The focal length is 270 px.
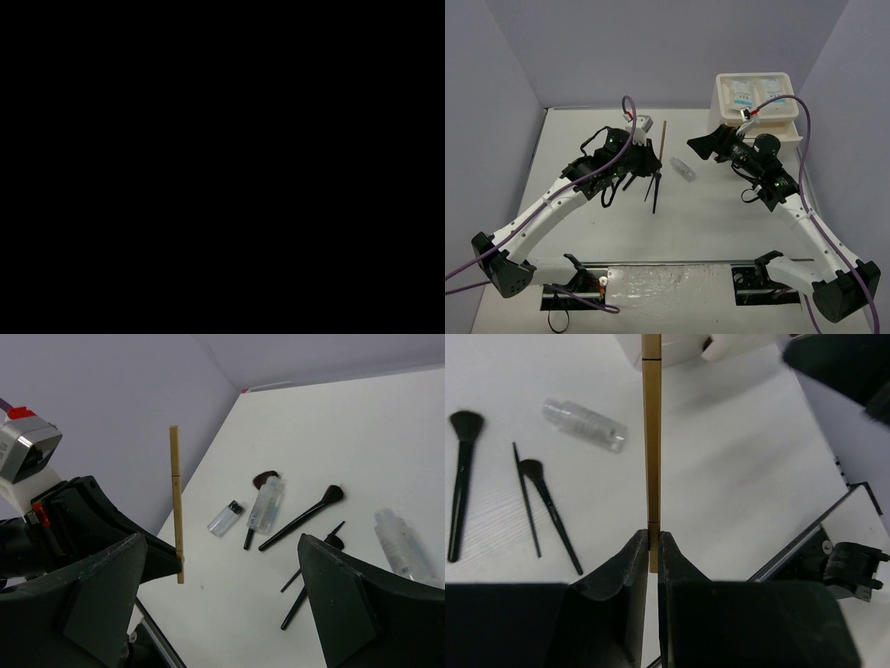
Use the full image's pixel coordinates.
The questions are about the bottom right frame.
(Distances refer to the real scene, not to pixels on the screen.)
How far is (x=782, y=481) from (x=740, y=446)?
11.9 centimetres

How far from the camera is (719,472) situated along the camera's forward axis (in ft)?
1.619

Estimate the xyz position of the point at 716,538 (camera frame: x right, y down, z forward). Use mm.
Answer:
(90, 57, 474)

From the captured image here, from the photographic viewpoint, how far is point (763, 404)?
22.00 inches

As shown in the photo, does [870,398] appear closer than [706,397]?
Yes

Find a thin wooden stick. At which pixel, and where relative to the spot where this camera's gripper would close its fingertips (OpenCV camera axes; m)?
(651, 459), offset (0.000, -0.036, -0.035)

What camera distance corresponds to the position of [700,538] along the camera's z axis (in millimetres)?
461

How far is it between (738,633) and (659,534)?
11.1 centimetres

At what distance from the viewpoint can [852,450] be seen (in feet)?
2.102

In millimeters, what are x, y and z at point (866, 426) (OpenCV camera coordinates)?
(447, -175, 594)

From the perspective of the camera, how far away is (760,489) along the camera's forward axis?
527mm

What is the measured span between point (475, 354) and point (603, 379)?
17.1cm

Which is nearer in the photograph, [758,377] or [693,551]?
[693,551]

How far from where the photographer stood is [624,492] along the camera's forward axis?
0.421 meters

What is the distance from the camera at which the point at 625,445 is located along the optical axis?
43.1cm

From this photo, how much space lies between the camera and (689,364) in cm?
50.0

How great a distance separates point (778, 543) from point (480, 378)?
0.554 meters

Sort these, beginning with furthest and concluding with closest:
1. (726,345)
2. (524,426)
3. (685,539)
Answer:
(685,539), (524,426), (726,345)
